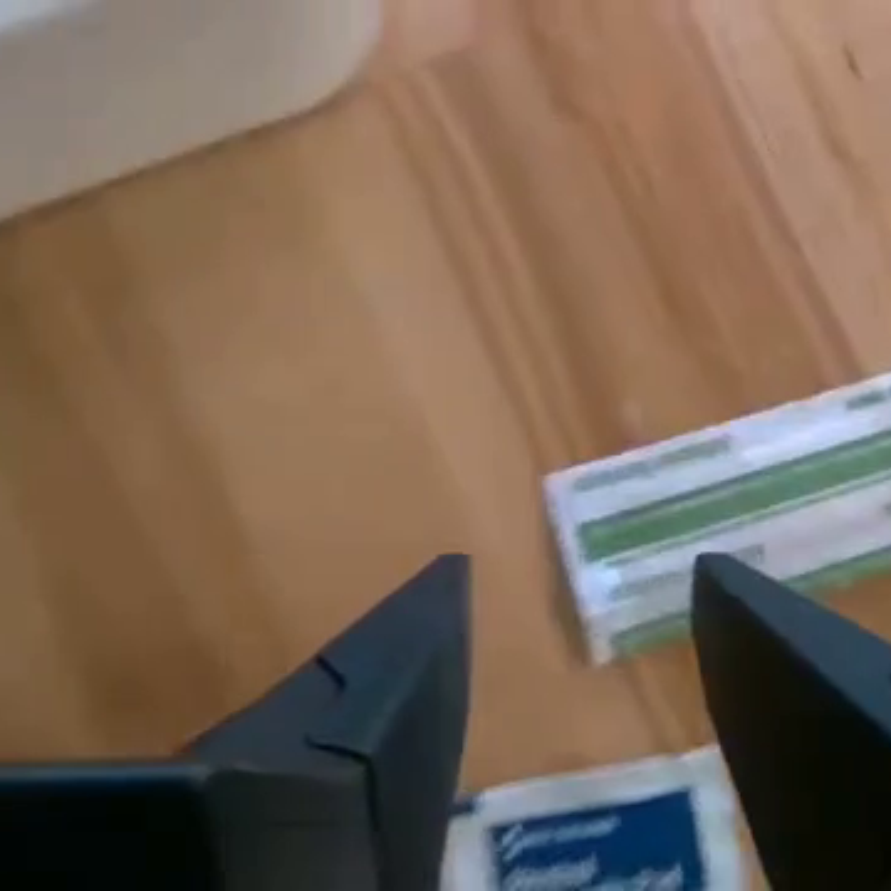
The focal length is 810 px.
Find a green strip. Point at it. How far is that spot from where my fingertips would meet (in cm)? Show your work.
Where the fingertips would meet: at (587, 586), depth ≈ 10.9 cm
Green strip: at (793, 488), depth ≈ 14.4 cm
Ahead = object depth − fingertip depth = 14.4 − 10.9 = 3.5 cm
Right of the fingertips ≈ 4.0 cm
Down from the fingertips ≈ -1.1 cm
Distance = √(ahead² + right² + down²) = √(3.5² + 4.0² + (-1.1)²) = 5.4 cm
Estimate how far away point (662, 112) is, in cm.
14.7
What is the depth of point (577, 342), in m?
0.144
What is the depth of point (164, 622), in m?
0.138
